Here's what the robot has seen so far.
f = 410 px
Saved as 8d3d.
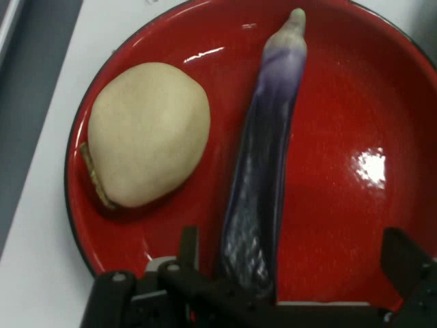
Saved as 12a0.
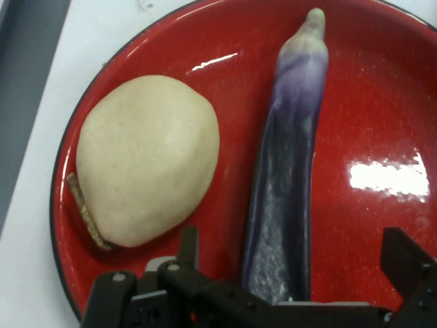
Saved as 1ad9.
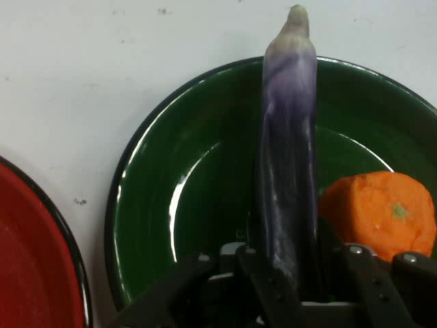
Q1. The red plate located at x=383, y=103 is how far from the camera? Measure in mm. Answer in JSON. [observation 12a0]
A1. {"value_mm": 254}

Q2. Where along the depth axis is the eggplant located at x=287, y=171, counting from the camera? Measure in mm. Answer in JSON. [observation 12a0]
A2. {"value_mm": 213}

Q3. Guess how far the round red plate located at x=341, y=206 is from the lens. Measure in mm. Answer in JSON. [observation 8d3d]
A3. {"value_mm": 270}

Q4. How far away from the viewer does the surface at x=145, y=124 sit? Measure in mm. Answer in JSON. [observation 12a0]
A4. {"value_mm": 199}

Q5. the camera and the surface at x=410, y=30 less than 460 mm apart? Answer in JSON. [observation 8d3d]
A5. {"value": true}

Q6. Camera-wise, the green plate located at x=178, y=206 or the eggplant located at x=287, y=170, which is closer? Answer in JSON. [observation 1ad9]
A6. {"value": "eggplant"}

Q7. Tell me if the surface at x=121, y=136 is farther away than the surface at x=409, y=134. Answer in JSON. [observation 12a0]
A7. {"value": false}

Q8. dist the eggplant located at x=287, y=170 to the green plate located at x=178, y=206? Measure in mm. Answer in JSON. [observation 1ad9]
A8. {"value_mm": 101}

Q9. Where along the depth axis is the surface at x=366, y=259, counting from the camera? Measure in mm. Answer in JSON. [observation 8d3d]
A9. {"value_mm": 258}

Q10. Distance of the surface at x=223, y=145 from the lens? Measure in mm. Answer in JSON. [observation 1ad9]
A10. {"value_mm": 269}

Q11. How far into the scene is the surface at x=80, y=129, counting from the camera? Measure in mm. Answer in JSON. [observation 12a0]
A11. {"value_mm": 229}

